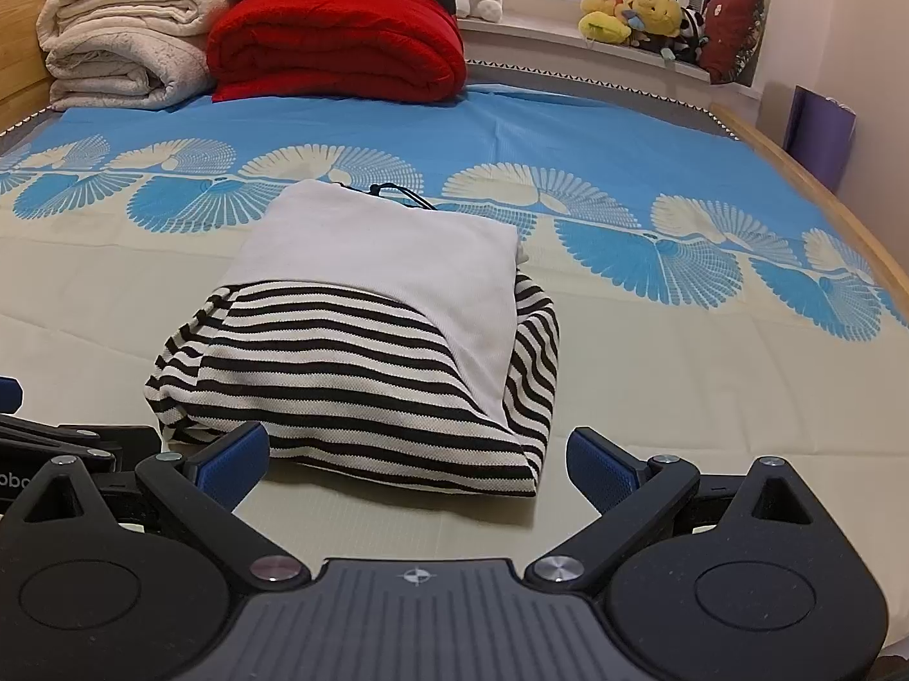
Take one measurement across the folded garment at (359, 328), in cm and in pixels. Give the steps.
True span ≈ 28.0 cm
Endpoints: (206, 299), (557, 367)
Span in pixels = sqrt((557 - 206)^2 + (367 - 299)^2) = 358 px
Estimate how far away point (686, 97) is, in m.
1.284
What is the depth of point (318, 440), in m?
0.281
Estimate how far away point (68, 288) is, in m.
0.449
